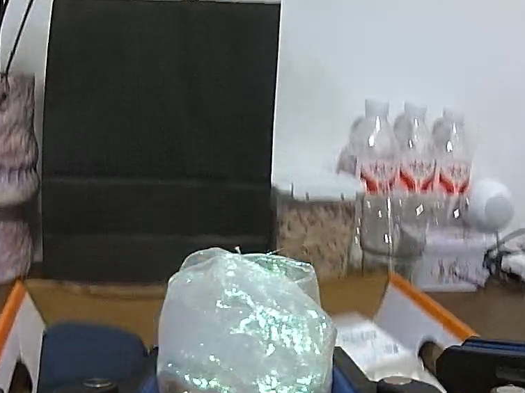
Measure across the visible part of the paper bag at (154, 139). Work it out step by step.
Physical size ≈ 25.0 cm
Endpoints: (42, 135), (272, 144)
Apparent size = sqrt((272 - 42)^2 + (144 - 135)^2) = 230 px
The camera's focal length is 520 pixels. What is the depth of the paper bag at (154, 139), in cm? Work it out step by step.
Distance = focal length * physical size / apparent size = 520 * 25.0 / 230 = 56.5 cm
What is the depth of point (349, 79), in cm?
67.3
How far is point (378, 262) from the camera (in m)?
0.608
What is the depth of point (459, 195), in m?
0.694
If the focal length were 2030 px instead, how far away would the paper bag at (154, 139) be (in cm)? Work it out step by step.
Distance = focal length * physical size / apparent size = 2030 * 25.0 / 230 = 220.7 cm
